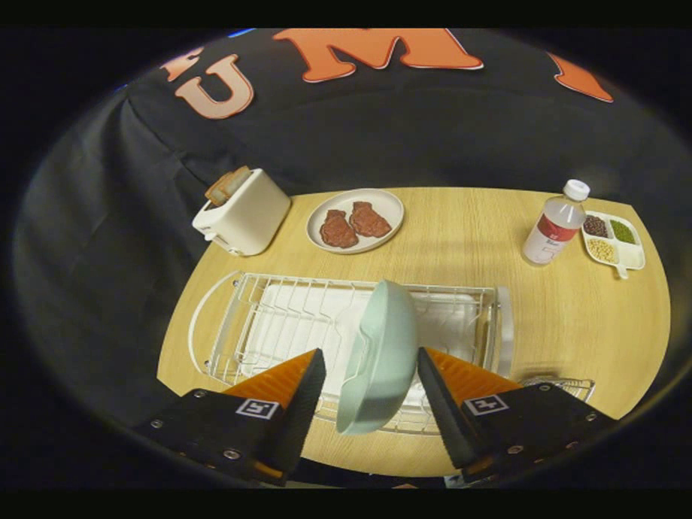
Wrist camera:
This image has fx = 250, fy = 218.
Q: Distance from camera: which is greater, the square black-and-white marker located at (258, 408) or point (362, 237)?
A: Point (362, 237)
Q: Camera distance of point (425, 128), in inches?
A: 14.9 inches
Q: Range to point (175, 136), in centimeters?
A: 52.4 centimeters
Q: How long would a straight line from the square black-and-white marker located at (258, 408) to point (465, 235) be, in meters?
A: 0.402 meters
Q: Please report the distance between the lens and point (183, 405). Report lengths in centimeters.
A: 6.3 centimeters
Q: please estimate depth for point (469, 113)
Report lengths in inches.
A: 12.3 inches
